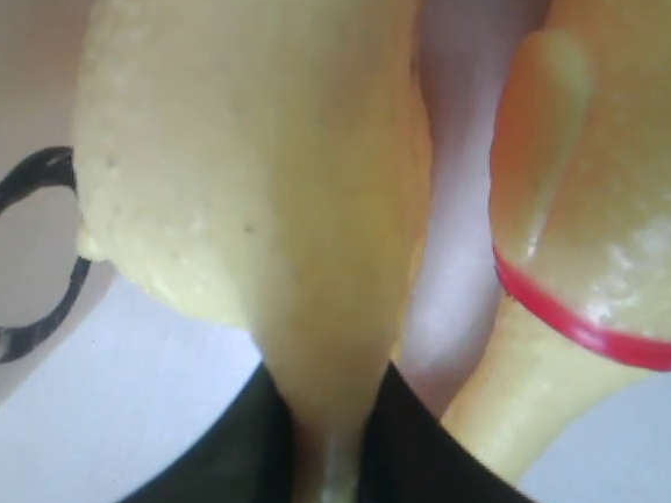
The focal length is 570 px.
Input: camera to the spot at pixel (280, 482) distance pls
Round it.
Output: 9 centimetres
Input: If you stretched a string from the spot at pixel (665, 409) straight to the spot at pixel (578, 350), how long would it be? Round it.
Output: 9 centimetres
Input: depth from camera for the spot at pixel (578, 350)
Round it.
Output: 12 centimetres
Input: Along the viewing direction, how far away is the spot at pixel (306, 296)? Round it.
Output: 8 centimetres
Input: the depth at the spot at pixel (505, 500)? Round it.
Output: 7 centimetres
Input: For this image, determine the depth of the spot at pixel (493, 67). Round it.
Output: 15 centimetres
